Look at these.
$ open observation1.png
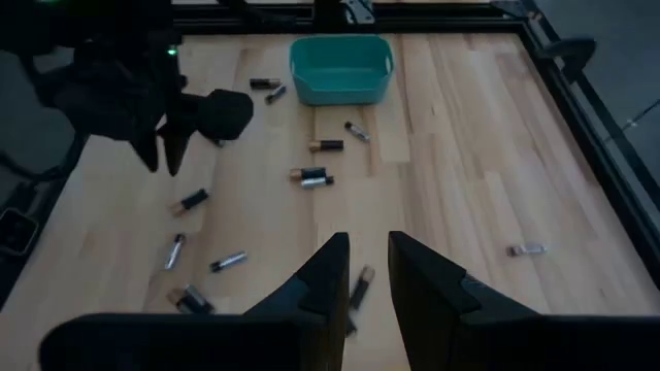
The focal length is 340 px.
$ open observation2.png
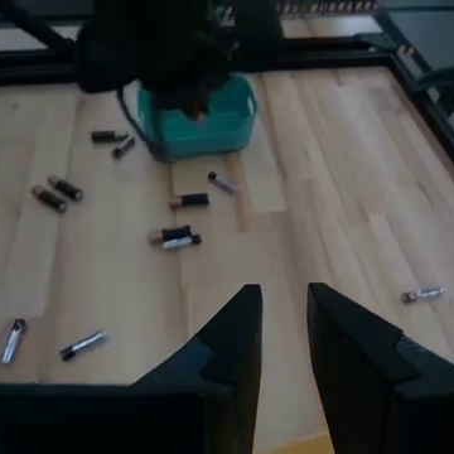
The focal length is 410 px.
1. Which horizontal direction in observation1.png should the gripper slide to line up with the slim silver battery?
left
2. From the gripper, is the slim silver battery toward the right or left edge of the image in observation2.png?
left
